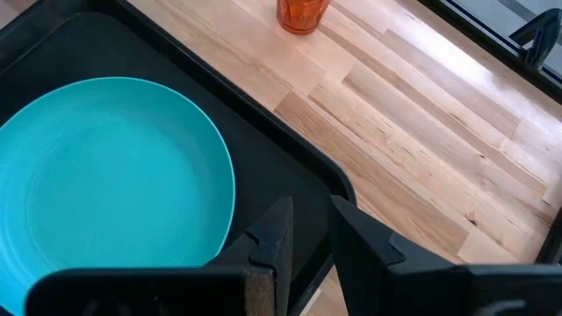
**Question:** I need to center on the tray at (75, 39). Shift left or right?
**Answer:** Left, as far as I can tell.

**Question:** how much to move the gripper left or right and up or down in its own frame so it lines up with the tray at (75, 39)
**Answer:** You'd move 10.7 inches left and 2.8 inches up.

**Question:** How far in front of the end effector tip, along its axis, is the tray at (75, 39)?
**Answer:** Looks like 11.1 inches.

